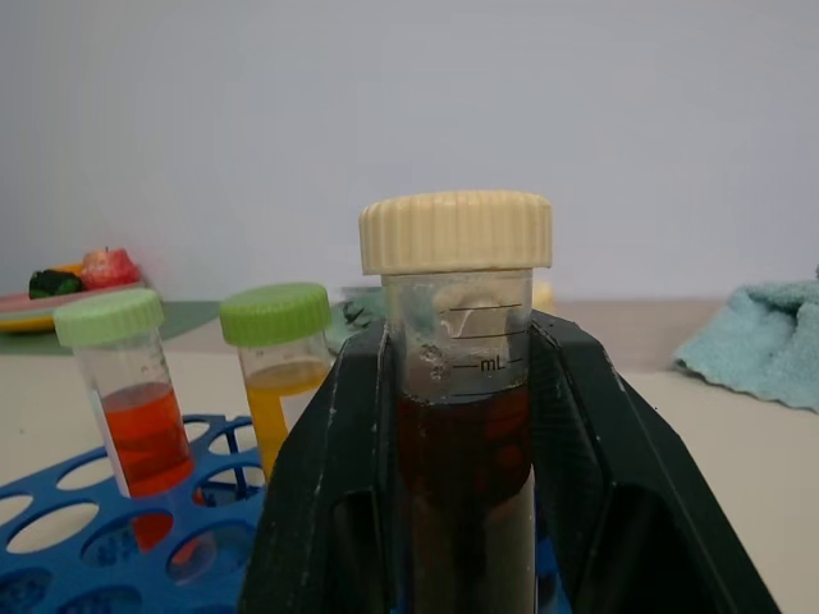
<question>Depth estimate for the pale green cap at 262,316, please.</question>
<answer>15.6 cm</answer>
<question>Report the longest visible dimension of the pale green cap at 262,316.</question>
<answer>3.4 cm</answer>
